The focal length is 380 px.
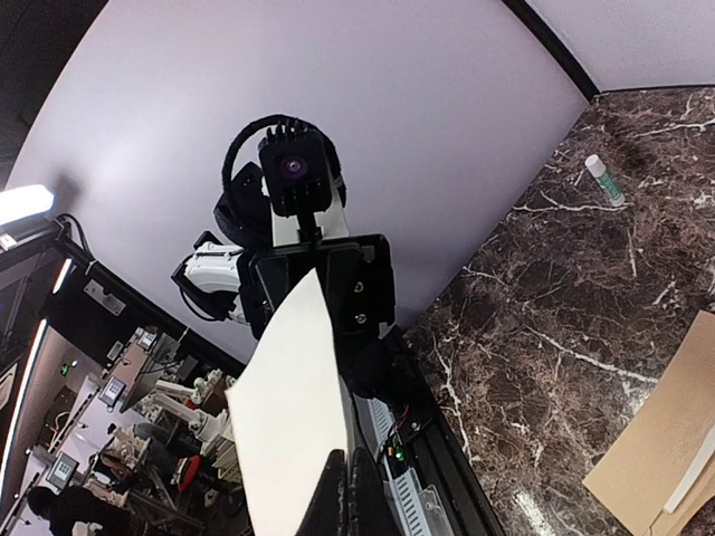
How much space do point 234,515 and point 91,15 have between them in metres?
4.218

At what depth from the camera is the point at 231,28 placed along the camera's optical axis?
0.607 meters

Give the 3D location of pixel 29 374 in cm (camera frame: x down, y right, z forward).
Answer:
(128.5, -385.5, 341.6)

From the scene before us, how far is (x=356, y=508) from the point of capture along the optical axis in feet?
0.216

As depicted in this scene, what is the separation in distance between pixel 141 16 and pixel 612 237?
91.4 cm

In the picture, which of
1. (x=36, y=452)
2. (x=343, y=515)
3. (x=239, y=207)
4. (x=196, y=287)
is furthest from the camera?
(x=36, y=452)

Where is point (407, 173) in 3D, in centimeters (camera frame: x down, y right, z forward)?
(-18.5, 11.7, 72.4)

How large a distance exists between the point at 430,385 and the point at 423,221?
324 mm

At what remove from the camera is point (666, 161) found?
419mm

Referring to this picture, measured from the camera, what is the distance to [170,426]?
123.51 inches

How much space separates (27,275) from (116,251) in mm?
3957

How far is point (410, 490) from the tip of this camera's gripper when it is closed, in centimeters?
47.4

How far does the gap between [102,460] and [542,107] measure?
3.864 meters

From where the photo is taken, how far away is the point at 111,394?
340.8 cm

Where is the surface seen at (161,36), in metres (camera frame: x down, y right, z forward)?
(-0.451, -0.361, 0.589)

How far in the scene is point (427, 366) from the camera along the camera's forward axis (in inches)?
25.59

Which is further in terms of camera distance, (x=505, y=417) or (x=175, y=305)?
(x=175, y=305)

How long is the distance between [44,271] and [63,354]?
1.467 metres

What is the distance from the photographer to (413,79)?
2.215 ft

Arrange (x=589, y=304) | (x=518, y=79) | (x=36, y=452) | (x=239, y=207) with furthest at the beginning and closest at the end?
(x=36, y=452) > (x=518, y=79) > (x=589, y=304) > (x=239, y=207)

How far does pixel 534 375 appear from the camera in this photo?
1.453ft

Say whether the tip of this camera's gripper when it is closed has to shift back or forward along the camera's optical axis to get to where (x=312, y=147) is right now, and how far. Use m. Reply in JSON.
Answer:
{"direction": "forward", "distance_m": 0.110}

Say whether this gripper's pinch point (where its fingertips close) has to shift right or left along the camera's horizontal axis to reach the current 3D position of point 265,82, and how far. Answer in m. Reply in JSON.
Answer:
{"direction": "left", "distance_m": 0.153}

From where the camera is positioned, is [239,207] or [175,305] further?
[175,305]

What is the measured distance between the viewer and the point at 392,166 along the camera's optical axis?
718mm

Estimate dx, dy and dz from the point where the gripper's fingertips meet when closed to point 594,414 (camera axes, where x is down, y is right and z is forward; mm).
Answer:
(106, 267, 240)

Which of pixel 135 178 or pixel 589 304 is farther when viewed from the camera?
pixel 135 178
